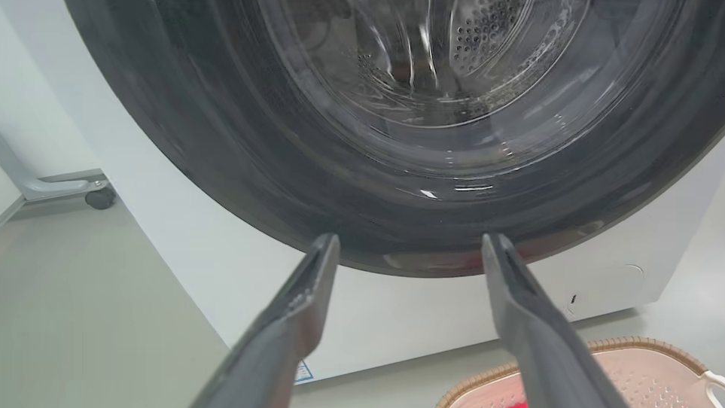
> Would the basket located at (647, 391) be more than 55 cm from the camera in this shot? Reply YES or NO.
NO
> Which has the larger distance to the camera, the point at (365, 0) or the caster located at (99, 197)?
caster located at (99, 197)
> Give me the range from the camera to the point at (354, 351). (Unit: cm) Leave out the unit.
47.1
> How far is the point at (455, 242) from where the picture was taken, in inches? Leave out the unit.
12.9
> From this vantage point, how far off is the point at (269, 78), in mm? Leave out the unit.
267
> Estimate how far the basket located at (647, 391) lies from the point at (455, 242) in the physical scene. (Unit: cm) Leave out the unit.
27.0
